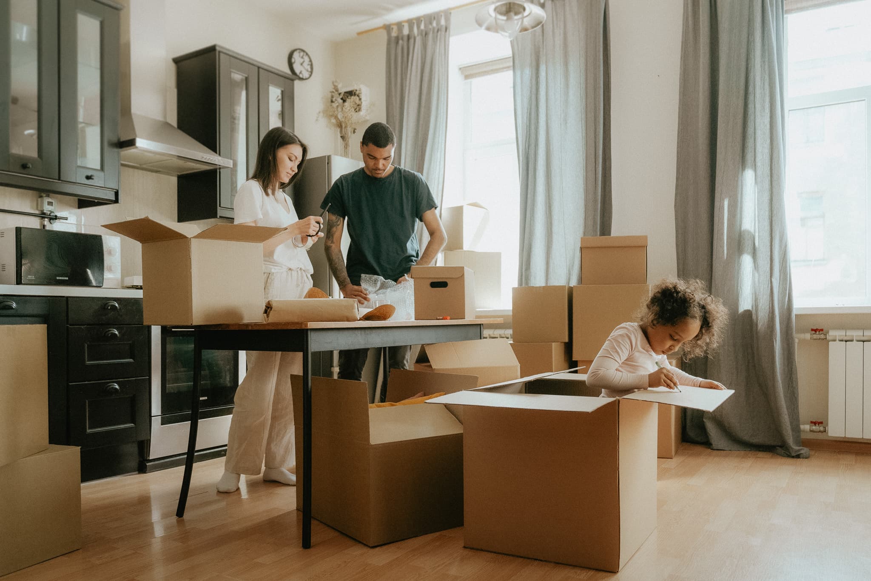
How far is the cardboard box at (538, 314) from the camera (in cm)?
315.4
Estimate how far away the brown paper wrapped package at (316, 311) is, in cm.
186.3
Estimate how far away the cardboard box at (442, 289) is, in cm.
242.4
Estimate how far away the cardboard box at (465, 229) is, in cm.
386.9
